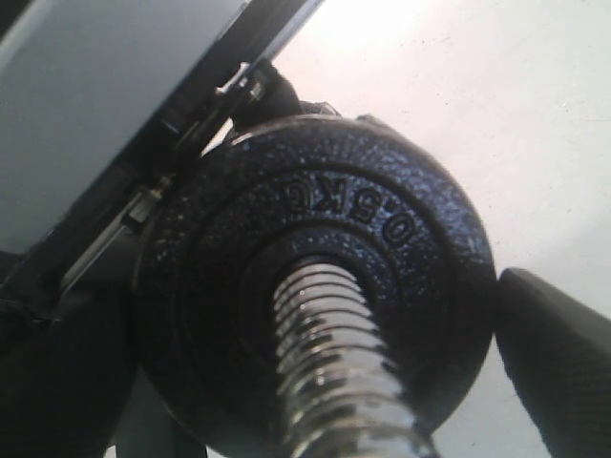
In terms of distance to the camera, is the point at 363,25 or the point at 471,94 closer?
the point at 471,94

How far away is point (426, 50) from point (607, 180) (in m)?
0.168

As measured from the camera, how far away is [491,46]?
327mm

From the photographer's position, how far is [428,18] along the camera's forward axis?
0.372 metres

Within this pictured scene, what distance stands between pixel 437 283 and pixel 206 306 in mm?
50

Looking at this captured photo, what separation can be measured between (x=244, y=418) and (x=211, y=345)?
1.9 centimetres

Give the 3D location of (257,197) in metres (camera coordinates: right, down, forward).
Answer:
(-0.010, -0.002, 0.095)

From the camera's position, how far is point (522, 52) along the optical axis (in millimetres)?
310

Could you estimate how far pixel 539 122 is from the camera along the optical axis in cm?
28.8

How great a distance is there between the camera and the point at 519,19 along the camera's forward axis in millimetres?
319

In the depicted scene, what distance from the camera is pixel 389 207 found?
0.323ft

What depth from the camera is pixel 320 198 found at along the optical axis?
0.096 meters

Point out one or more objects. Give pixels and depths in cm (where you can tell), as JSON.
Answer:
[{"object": "bar", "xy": [335, 372]}, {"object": "black plate", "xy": [383, 219], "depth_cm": 9.9}]

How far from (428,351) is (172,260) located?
0.197 ft

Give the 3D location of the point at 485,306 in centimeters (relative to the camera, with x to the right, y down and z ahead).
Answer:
(4.0, 2.2, 10.5)

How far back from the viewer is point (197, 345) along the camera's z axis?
3.95 inches

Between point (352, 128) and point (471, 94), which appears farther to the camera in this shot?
point (471, 94)

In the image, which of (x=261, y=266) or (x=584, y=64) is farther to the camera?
(x=584, y=64)
